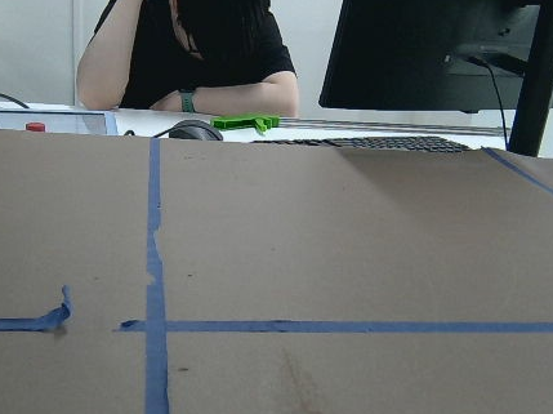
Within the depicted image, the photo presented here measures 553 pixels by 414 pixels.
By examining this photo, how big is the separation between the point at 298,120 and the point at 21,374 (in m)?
1.096

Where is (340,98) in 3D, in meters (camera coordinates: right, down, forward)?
(0.080, -0.135, 0.761)

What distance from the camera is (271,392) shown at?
260mm

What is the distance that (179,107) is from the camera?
1.328 meters

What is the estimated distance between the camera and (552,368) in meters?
0.308

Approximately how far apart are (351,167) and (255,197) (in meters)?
0.164

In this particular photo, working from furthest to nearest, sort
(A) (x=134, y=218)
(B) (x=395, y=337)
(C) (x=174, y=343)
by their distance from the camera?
(A) (x=134, y=218)
(B) (x=395, y=337)
(C) (x=174, y=343)

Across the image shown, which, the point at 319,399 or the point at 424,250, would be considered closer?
the point at 319,399

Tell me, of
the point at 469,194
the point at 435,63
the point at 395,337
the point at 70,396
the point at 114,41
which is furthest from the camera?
the point at 114,41

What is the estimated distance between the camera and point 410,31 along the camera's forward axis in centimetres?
76.3

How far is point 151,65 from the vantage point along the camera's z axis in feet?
4.334

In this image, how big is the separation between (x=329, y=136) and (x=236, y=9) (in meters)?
0.324

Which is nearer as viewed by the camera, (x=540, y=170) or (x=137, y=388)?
(x=137, y=388)

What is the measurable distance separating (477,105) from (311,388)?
0.706m

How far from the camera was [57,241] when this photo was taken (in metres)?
0.382

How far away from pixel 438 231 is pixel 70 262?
28.2cm

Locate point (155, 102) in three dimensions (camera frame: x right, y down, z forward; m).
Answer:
(-0.277, -0.239, 1.356)

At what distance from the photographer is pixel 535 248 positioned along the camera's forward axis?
46.8cm

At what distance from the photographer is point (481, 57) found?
0.838 m

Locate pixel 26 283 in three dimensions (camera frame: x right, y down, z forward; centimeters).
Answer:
(-14.1, 4.3, 32.5)

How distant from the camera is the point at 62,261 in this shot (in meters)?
0.355

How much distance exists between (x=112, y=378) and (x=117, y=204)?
0.738 feet

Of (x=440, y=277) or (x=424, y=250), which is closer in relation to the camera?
(x=440, y=277)
